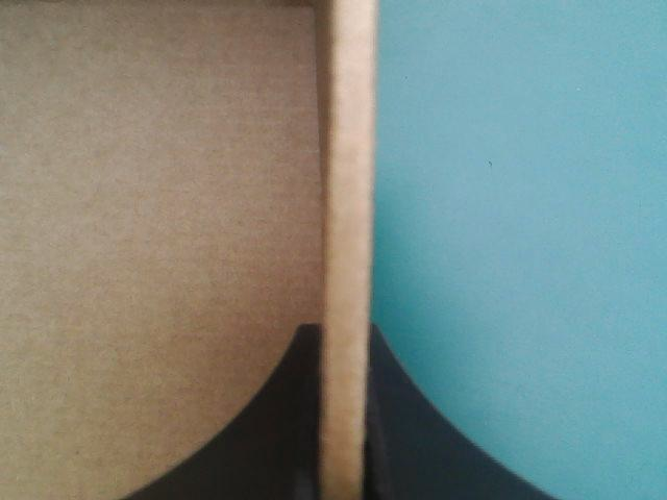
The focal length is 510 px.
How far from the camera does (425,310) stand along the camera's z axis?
0.987 ft

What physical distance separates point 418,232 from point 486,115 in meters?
0.081

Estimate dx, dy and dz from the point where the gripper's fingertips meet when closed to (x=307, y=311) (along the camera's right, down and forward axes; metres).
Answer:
(-0.009, -0.007, 0.029)

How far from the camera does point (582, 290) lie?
29.0cm

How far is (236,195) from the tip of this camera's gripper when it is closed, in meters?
0.056

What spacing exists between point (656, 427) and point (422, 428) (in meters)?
0.266

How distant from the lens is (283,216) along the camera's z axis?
0.149 meters

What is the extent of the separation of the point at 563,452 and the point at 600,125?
0.602ft

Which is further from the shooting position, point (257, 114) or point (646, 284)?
point (646, 284)

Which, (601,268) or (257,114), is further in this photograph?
(601,268)

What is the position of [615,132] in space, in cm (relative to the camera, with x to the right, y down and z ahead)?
(16.1, -5.3, 29.6)

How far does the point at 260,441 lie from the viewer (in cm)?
7.3

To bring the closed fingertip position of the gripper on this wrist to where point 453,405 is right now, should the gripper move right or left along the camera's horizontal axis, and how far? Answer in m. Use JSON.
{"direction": "right", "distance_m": 0.067}

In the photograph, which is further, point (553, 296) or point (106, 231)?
point (553, 296)

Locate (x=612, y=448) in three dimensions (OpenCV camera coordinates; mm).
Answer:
(150, 119, 278)

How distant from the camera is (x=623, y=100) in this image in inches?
11.71

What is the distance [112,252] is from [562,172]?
0.249m

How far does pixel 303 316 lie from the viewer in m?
0.151

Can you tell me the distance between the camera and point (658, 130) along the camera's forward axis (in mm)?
293

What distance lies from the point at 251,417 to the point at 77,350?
9.5cm

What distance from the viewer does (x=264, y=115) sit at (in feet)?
0.473

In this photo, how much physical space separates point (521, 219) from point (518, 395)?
99 millimetres

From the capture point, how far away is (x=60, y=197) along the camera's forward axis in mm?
145

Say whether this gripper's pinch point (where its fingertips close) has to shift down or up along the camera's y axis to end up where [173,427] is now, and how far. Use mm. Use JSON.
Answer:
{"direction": "down", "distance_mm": 28}

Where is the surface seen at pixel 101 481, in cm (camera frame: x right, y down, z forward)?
(-6.9, 7.7, 15.6)
